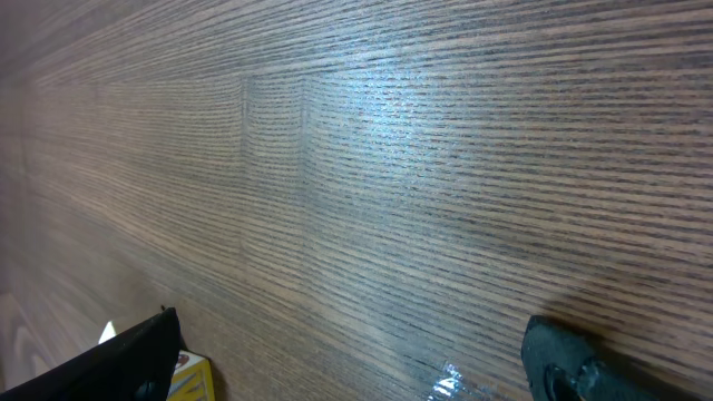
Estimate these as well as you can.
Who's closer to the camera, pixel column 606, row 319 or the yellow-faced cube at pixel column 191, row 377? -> Pixel column 606, row 319
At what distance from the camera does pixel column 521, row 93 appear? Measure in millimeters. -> Approx. 87 millimeters
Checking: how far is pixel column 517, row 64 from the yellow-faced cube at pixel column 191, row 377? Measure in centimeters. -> Approx. 20.1 centimeters
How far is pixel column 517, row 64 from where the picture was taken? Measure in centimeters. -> Approx. 8.7 centimeters
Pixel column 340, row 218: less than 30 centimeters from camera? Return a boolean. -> True
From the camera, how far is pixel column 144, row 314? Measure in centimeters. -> Approx. 22.5 centimeters
